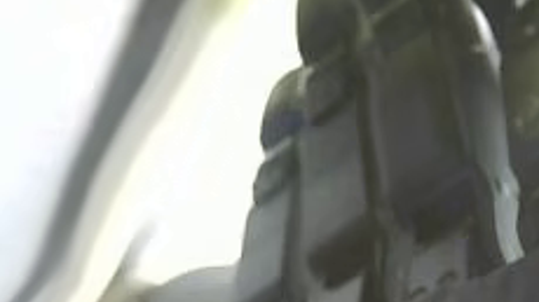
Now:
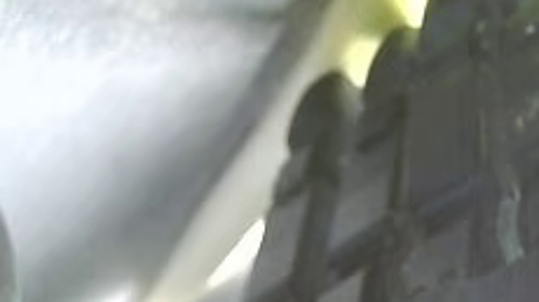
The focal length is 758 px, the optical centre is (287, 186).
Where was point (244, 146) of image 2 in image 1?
[137, 96]
